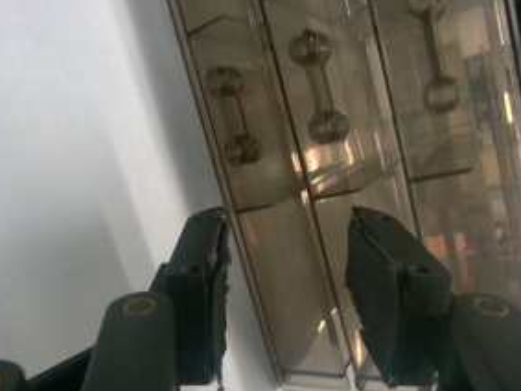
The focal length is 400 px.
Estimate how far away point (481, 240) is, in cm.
12.0
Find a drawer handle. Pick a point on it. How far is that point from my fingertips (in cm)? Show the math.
Where the fingertips would meet: at (285, 240), depth: about 11.2 cm
Drawer handle: at (319, 85), depth: about 13.0 cm
Ahead = object depth - fingertip depth = 13.0 - 11.2 = 1.8 cm
Right of the fingertips: about 1.3 cm
Down from the fingertips: about -4.9 cm
Distance = sqrt(ahead^2 + right^2 + down^2) = sqrt(1.8^2 + 1.3^2 + (-4.9)^2) = 5.4 cm
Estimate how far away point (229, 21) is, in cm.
14.1
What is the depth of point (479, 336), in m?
0.062
